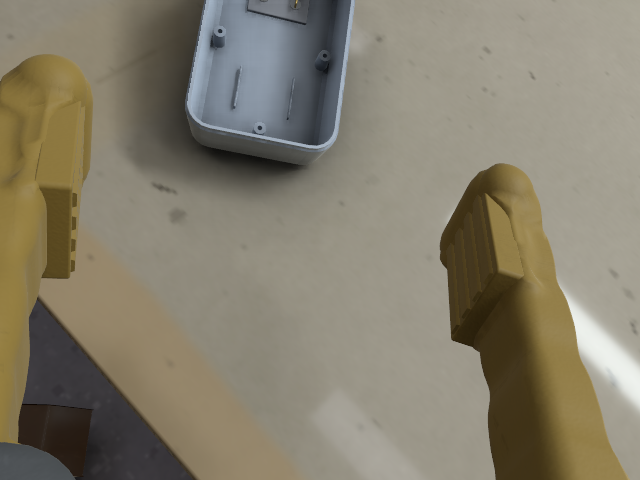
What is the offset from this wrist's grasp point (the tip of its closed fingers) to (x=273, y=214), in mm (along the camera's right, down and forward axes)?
(-12, 6, 107)

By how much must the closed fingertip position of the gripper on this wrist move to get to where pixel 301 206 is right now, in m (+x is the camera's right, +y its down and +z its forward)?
(0.000, 0.002, 0.112)

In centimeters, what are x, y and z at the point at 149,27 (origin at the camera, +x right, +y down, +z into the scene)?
(-7.9, -9.9, 26.4)

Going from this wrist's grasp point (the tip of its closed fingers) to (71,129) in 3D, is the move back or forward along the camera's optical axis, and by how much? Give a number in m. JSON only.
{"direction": "back", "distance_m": 0.032}

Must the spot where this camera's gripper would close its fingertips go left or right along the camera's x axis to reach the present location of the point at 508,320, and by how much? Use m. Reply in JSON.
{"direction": "right", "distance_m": 0.043}

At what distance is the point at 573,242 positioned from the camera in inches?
10.78

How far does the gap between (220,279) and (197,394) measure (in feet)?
0.147

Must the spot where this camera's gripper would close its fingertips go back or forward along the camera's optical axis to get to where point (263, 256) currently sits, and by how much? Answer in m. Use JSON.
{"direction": "forward", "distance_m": 0.099}

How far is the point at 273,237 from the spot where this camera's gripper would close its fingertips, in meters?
0.105

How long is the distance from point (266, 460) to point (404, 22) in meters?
0.230

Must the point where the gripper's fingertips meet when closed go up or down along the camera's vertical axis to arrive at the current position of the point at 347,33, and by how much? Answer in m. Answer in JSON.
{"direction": "up", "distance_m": 0.070}

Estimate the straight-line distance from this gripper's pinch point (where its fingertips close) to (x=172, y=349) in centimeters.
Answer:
10.6

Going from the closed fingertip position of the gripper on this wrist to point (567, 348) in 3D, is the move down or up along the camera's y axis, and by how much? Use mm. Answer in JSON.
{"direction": "down", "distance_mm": 36}

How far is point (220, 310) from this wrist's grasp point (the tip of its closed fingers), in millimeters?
101

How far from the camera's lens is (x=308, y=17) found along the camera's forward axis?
0.266 metres

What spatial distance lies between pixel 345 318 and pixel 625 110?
211mm

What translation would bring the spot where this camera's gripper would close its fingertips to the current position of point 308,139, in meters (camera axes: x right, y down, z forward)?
(0.003, -0.028, 0.121)

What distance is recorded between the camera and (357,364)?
0.225 m

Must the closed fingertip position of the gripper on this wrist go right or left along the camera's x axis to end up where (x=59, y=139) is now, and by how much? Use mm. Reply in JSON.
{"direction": "left", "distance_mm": 38}

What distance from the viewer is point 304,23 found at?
0.264 metres
